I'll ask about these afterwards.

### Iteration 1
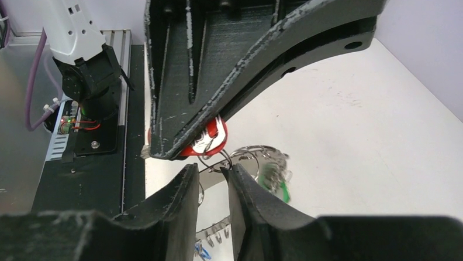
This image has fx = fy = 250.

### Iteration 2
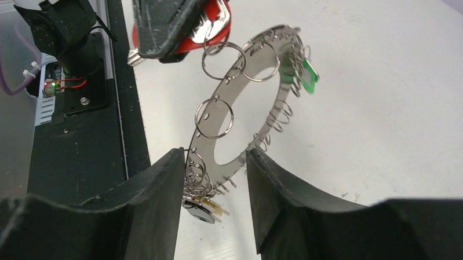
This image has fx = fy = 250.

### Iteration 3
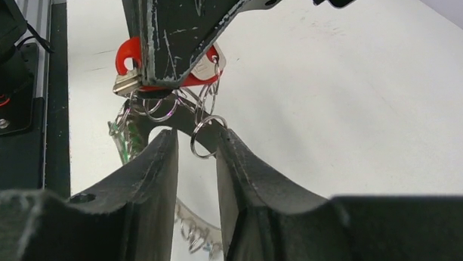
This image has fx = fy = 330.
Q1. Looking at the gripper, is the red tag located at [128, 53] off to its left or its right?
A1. left

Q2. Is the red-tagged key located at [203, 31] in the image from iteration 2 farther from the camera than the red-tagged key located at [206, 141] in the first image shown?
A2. no

